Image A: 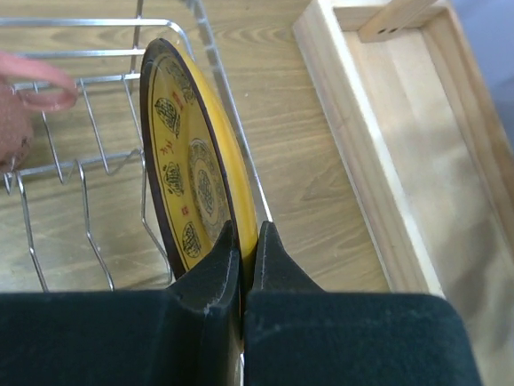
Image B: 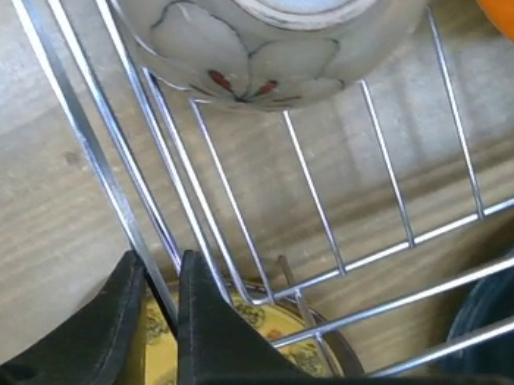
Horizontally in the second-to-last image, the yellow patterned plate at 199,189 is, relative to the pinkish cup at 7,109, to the right.
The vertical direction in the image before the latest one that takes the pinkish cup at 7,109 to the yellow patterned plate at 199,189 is down.
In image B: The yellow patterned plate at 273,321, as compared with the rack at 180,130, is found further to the right in the image.
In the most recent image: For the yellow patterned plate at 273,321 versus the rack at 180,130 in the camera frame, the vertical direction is down.
